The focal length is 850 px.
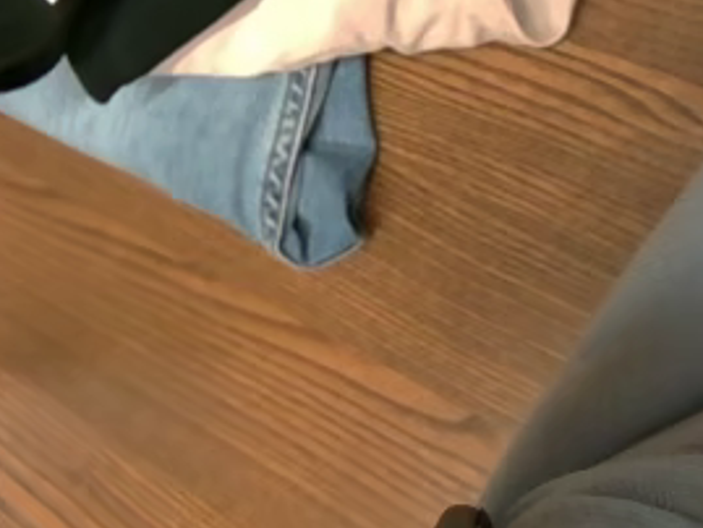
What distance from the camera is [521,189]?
336mm

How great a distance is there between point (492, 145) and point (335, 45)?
7.2 centimetres

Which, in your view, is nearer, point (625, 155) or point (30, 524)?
point (625, 155)

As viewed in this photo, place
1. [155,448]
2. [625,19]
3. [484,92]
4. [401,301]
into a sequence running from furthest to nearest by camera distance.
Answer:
[155,448], [401,301], [484,92], [625,19]

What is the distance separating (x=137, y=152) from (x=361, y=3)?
146mm

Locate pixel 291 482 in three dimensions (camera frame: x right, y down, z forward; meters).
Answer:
(-0.027, 0.107, 0.429)

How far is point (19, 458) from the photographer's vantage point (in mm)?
548

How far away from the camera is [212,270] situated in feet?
1.432

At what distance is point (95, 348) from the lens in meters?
0.494

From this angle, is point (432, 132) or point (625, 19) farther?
point (432, 132)

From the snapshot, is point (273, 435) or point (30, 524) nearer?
point (273, 435)

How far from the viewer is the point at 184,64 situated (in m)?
0.361

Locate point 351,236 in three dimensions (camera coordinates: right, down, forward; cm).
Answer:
(0.1, -1.1, 35.9)

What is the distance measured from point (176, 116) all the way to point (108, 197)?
0.324ft

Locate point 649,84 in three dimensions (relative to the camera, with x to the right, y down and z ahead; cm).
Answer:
(11.0, -6.6, 30.0)

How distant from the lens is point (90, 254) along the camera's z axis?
48.5 cm

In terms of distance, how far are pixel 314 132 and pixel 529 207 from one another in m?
0.100

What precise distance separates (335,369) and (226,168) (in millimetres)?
104

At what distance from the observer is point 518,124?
1.090 ft

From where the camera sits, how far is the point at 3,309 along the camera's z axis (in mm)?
534

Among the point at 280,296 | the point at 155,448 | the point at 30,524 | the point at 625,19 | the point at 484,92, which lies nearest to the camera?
the point at 625,19

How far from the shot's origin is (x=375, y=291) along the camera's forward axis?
1.258 ft

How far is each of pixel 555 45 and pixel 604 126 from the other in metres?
0.037
